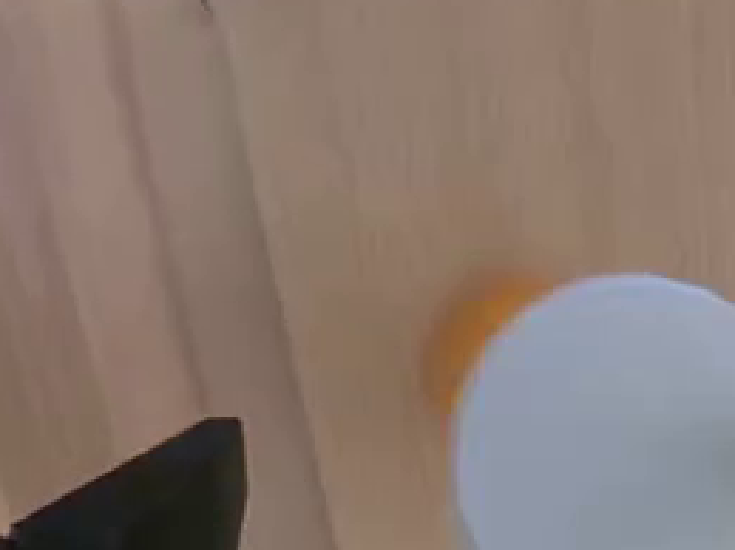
The lone medicine bottle at <617, 455> is less than 7 centimeters from camera, true? Return a boolean. Answer: false
Please tell me the depth of the point at <466, 66> as seen from the camera. (Unit: centimetres) Answer: 17.4
Find how much deeper the point at <52, 97> is than the point at <517, 231> in this image. (Unit: centimetres) Answer: 4.1
Okay, how far behind the point at <205, 523> does the point at <532, 236> sit? (Unit: centimetres) Answer: 8.5
What is the true 3D distance from the lone medicine bottle at <617, 455> to the point at <92, 333>? (Unit: centimetres) Answer: 14.4
Of the point at <92, 333> and the point at <708, 194>, which one is farther from the camera? Answer: point at <92, 333>
